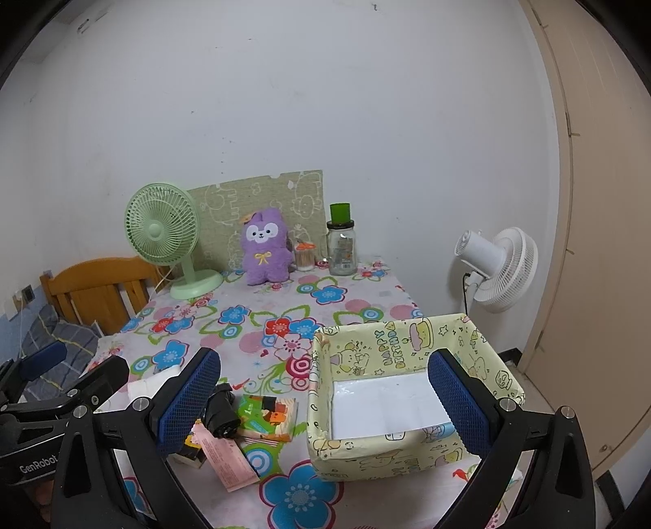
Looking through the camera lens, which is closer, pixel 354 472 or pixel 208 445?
pixel 354 472

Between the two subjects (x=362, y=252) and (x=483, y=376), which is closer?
(x=483, y=376)

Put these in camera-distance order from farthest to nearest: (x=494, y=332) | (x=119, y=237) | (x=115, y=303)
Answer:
(x=494, y=332), (x=115, y=303), (x=119, y=237)

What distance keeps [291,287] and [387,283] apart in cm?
24.0

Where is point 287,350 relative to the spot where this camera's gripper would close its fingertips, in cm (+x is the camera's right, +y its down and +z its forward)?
(-6.2, 8.4, 27.8)

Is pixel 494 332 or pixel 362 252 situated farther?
pixel 494 332

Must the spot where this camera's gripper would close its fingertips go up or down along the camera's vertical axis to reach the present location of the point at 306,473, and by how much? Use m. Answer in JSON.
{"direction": "down", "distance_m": 0.170}

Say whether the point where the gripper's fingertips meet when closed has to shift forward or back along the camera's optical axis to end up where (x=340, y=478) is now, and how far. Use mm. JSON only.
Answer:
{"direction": "forward", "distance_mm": 50}

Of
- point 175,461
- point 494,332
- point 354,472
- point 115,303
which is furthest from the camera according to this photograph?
point 494,332

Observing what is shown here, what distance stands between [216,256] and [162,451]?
79.0cm

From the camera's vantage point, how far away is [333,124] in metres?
0.634

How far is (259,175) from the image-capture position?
683mm

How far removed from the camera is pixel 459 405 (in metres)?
0.076

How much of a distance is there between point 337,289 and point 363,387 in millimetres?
318

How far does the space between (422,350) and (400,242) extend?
0.552 m

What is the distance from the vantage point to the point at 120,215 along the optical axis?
670 millimetres

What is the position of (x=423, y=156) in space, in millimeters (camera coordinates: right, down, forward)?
(316, -386, 681)

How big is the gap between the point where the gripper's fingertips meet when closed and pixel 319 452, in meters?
0.090

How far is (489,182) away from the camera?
2.341ft

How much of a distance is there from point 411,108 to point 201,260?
84.3 cm

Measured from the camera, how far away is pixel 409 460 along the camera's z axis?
16.3 cm

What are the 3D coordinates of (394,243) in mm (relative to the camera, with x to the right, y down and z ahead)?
(232, -115, 791)

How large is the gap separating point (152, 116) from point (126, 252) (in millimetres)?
500

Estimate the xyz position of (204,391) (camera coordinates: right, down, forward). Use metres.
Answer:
(-0.050, 0.047, 0.089)

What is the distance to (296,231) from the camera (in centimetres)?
75.9

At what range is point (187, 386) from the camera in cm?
7.7

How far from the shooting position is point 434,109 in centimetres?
61.5
